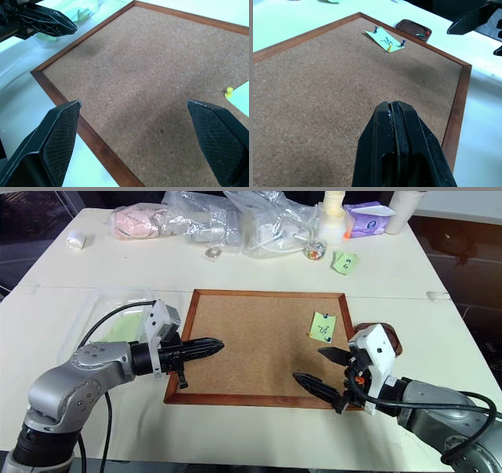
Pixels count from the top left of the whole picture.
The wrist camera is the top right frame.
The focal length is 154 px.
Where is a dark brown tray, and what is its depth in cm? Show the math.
Pixel: (413, 30)
Edges: (399, 22), (429, 36)
Apparent size = √((429 − 399)² + (36 − 22)²) = 33 px
Real size ≈ 8.8 cm
Distance = focal length × real size ÷ apparent size = 154 × 8.8 ÷ 33 = 41.1 cm
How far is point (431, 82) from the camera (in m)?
0.259
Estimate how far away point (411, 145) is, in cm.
6.0
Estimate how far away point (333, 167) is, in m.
0.136
